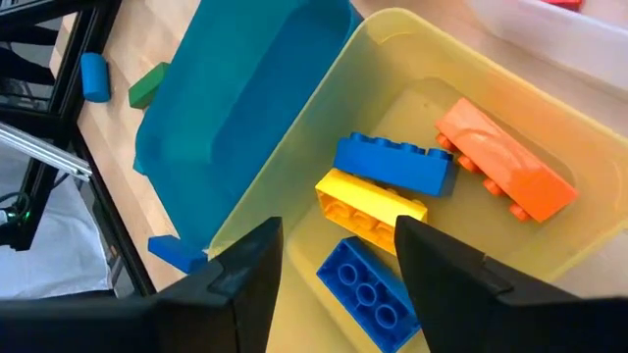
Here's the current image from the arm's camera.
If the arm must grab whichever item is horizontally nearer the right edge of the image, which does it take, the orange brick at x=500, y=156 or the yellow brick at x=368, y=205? the orange brick
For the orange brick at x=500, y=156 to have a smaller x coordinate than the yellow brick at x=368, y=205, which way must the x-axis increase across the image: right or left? left
